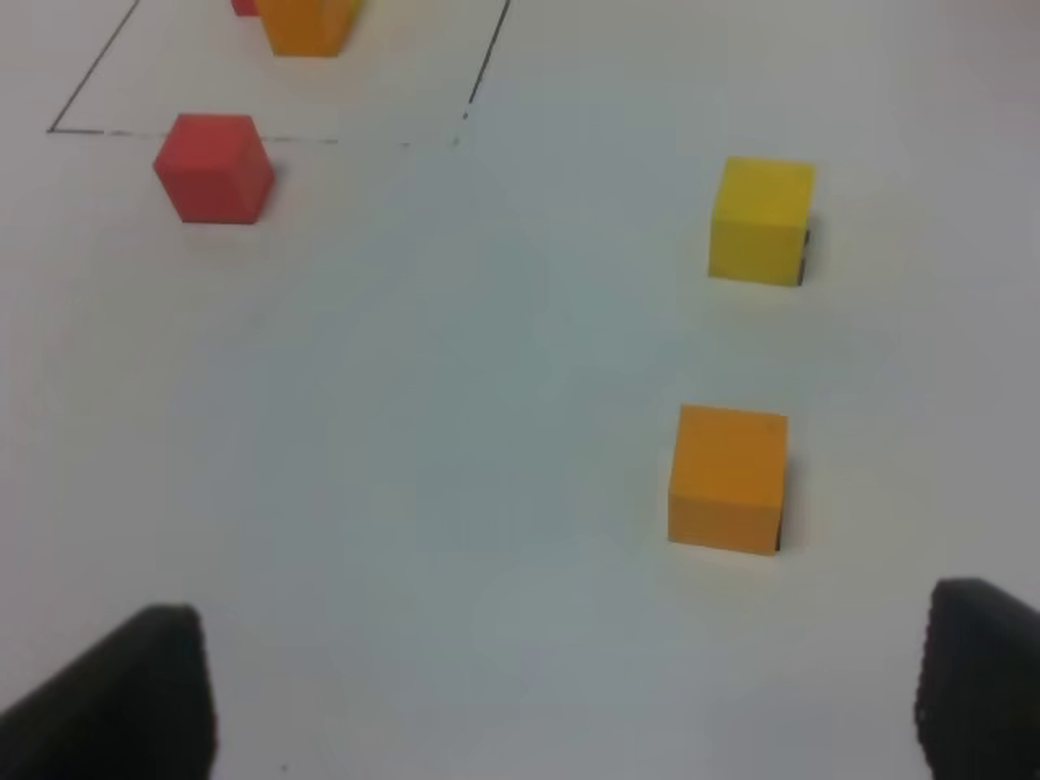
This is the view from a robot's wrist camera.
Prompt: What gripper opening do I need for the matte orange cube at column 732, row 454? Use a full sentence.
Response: The physical width of the matte orange cube at column 732, row 454 comes out to 3.9 centimeters.

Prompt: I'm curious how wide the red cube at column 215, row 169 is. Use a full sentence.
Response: The red cube at column 215, row 169 measures 5.9 centimeters across.

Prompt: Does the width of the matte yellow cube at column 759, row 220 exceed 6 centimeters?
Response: no

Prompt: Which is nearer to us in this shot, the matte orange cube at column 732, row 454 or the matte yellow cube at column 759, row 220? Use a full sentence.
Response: Comparing the matte orange cube at column 732, row 454 and the matte yellow cube at column 759, row 220, the smaller distance from the camera belongs to the matte orange cube.

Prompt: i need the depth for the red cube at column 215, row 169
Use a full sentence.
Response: The red cube at column 215, row 169 sits 45.8 centimeters from the camera.

